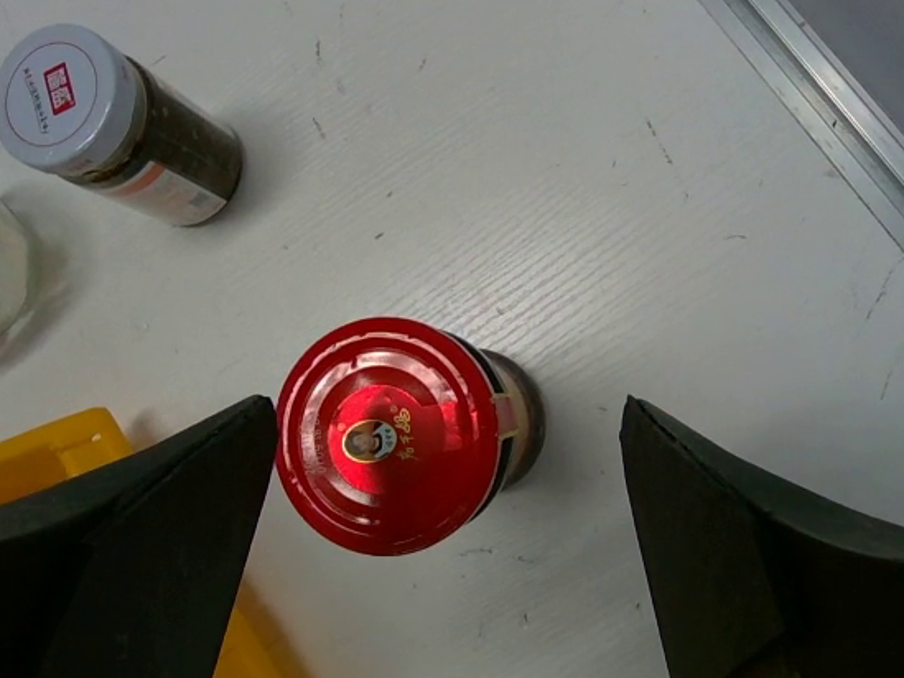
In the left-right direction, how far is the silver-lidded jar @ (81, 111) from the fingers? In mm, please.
153 mm to the left or so.
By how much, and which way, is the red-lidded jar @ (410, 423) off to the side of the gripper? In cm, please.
1.1 cm to the left to line up with the red-lidded jar @ (410, 423).
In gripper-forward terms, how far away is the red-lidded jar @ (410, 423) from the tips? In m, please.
Around 0.012 m to go.
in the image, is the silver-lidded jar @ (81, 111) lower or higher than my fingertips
The silver-lidded jar @ (81, 111) is higher in the image.
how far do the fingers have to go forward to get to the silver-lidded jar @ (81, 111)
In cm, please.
The silver-lidded jar @ (81, 111) is 15.1 cm ahead.
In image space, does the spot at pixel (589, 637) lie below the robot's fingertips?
Yes.
